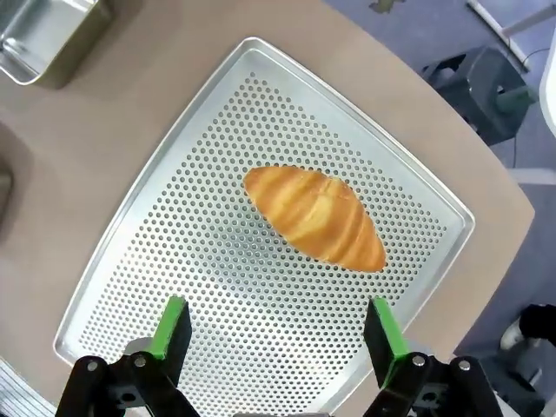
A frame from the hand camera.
Looking through the camera, the point at [289, 41] is about 276mm away.
Looking through the camera, the point at [22, 118] is about 259mm away.
Looking through the camera, the point at [252, 336] is about 300mm away.
Looking through the camera, the point at [484, 335] is about 1333mm away.
Looking through the camera, the point at [390, 95] is about 288mm away.
Looking through the camera, the point at [264, 377] is about 307mm away.
